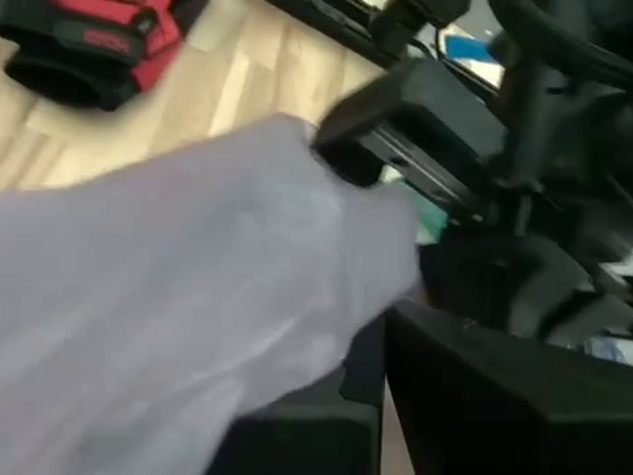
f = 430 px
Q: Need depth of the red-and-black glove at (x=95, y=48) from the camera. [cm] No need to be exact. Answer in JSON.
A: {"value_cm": 33}
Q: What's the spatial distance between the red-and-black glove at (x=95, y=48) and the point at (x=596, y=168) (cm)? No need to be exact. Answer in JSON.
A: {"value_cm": 35}
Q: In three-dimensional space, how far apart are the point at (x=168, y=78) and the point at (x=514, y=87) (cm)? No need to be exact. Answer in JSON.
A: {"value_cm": 35}
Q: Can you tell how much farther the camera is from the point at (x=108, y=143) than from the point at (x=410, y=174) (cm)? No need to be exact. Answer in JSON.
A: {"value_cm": 23}
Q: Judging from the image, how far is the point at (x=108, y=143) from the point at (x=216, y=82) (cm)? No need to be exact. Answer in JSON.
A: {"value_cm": 13}
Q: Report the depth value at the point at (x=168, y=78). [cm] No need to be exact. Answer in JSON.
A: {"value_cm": 42}
